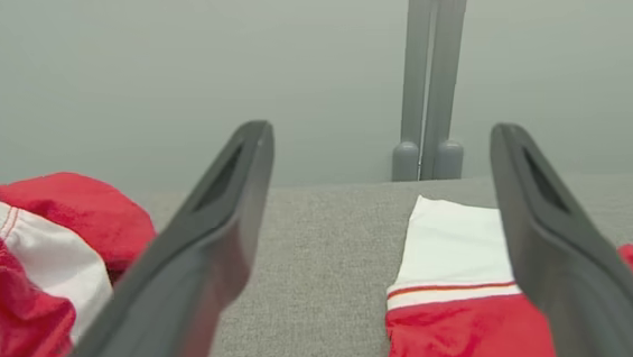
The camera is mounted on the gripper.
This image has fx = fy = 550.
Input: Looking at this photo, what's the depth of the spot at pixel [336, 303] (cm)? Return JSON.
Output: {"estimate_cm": 38}
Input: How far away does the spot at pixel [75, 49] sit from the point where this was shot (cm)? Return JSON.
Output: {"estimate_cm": 72}
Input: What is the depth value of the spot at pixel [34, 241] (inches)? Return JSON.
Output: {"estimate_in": 11}
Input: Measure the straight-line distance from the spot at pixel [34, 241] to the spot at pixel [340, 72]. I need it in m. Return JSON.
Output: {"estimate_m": 0.53}
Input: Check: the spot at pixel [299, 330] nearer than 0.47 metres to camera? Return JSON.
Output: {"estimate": true}
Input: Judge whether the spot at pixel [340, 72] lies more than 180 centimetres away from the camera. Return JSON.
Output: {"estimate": false}
